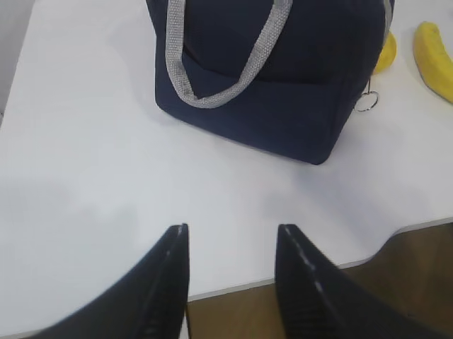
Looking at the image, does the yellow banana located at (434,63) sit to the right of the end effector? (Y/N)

Y

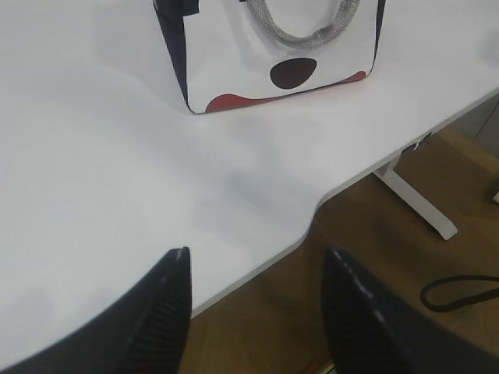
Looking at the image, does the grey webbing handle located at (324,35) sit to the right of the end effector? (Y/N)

Y

